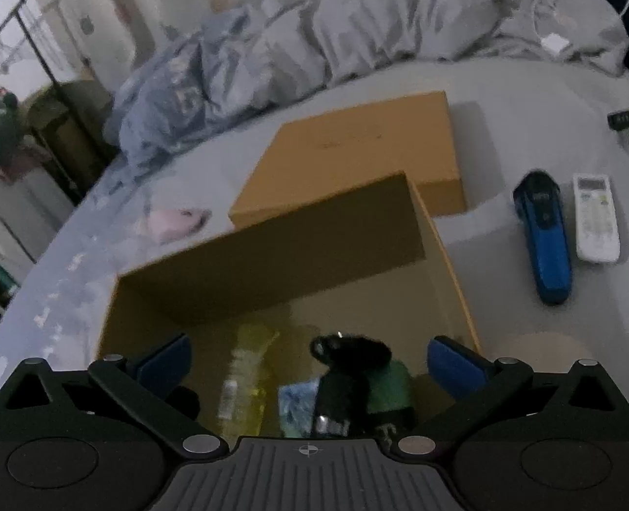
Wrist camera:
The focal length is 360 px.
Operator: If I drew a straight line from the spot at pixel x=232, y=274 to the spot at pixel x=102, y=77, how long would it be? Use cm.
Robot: roughly 154.1 cm
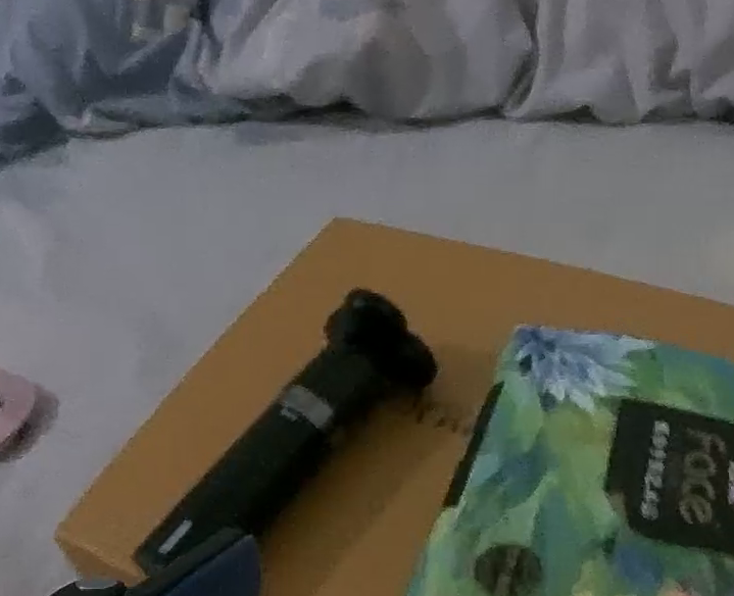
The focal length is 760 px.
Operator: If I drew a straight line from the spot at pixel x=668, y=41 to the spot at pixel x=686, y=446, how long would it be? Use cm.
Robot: roughly 49.4 cm
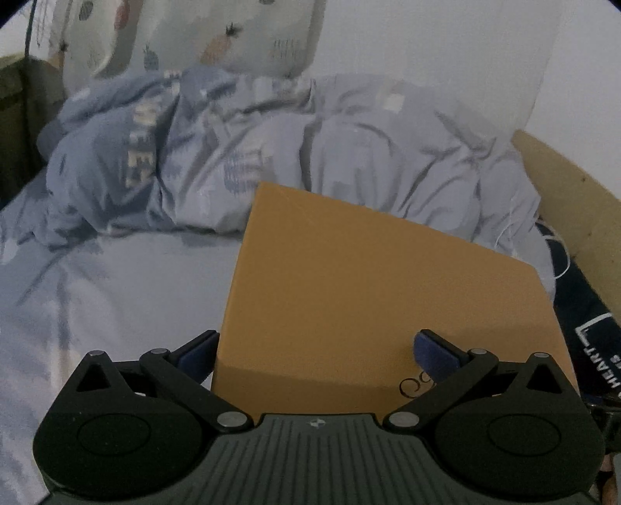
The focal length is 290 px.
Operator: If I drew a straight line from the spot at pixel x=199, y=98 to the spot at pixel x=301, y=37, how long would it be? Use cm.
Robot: roughly 41.4 cm
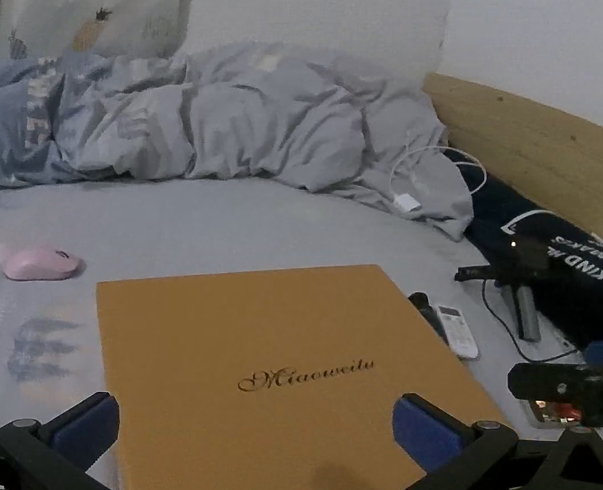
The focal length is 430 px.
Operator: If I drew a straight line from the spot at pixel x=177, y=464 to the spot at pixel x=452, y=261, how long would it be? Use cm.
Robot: roughly 74.2 cm
